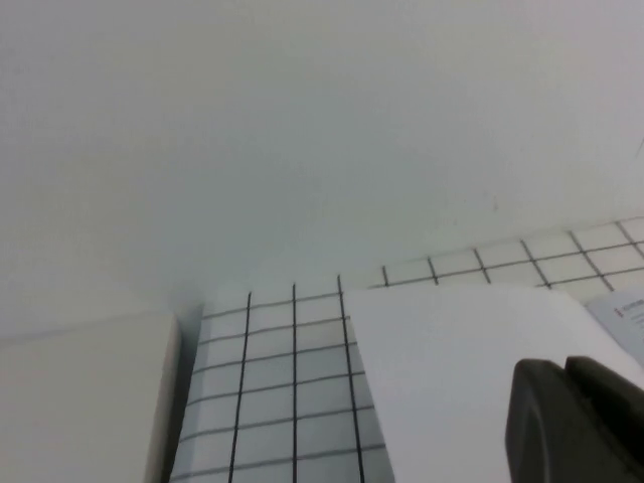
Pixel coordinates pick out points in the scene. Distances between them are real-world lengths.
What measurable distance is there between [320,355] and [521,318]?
0.602ft

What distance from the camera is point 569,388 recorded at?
0.315ft

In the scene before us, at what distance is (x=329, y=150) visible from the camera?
56.0 centimetres

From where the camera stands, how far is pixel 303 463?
459 mm

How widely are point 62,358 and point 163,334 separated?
0.342ft

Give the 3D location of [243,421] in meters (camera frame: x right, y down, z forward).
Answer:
(-0.062, 0.143, 0.507)

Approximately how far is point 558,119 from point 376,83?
0.574 feet

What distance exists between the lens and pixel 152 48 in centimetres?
49.3

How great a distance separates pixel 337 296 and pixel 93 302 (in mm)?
259

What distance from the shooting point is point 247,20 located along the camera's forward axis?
1.595 feet

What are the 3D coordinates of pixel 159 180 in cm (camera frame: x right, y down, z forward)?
(-14.7, -6.4, 56.5)

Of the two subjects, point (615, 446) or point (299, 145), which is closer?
point (615, 446)

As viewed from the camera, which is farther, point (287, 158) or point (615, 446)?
point (287, 158)

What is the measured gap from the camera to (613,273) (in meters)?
0.572

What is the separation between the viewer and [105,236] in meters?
0.598

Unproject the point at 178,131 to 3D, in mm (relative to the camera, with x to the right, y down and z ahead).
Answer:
(-123, -104, 537)

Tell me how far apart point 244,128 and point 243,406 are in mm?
243

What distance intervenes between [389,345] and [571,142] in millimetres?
257

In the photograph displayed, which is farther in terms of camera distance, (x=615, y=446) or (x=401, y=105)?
(x=401, y=105)

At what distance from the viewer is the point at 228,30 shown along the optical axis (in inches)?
19.26

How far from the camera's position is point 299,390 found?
524mm
